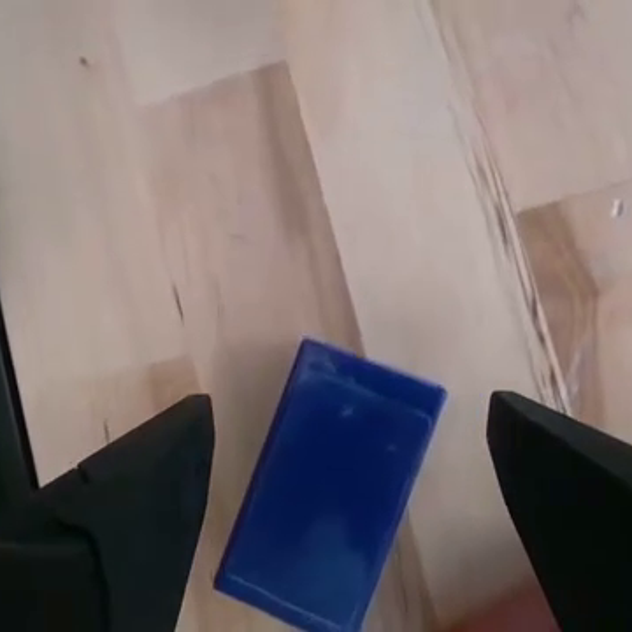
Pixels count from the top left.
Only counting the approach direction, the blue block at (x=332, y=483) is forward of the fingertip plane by 10mm.
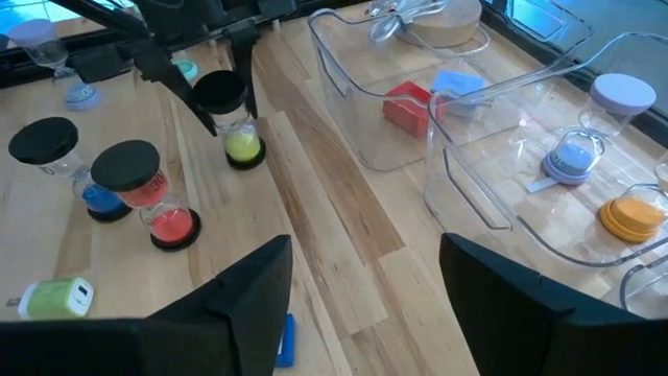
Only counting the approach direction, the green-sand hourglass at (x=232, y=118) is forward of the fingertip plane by 212mm.
